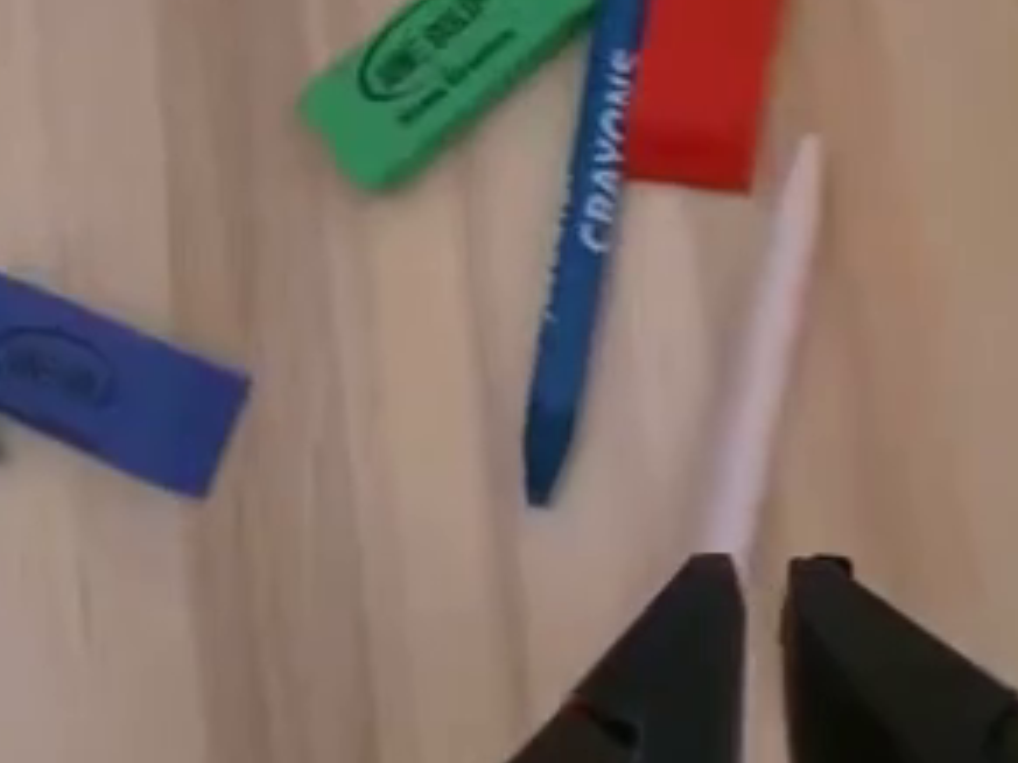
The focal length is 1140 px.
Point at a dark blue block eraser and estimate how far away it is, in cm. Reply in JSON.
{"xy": [85, 376], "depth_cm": 18.3}
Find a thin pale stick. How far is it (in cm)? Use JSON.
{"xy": [760, 358], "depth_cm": 17.7}
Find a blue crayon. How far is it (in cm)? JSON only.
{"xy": [582, 218], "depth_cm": 17.6}
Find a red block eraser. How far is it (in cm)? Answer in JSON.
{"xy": [711, 22], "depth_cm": 17.9}
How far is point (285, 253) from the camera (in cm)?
18.7
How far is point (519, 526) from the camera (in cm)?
17.8
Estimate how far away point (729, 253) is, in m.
0.180
